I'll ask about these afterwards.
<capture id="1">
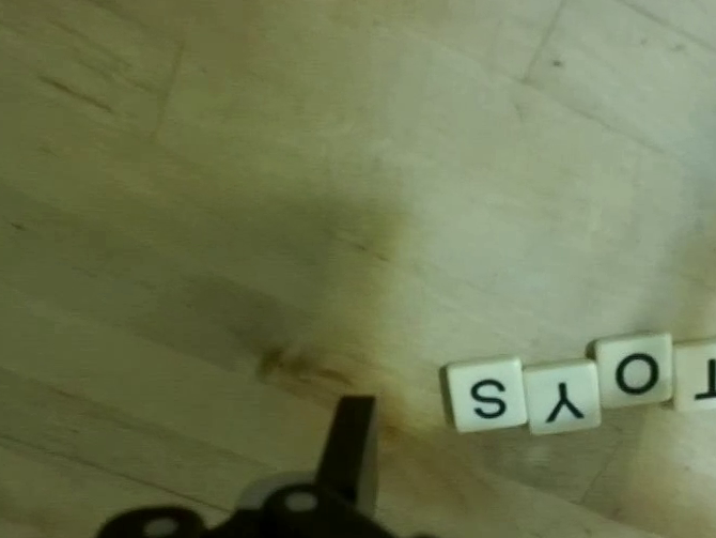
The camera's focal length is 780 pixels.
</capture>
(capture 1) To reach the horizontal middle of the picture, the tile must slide left.
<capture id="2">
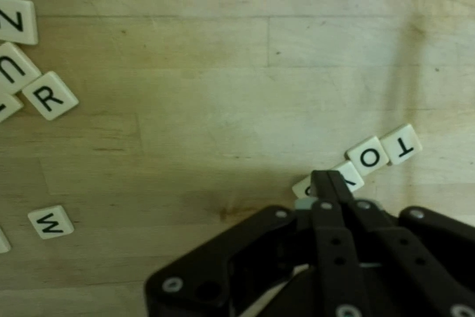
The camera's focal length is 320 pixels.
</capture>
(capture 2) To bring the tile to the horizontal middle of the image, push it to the right.
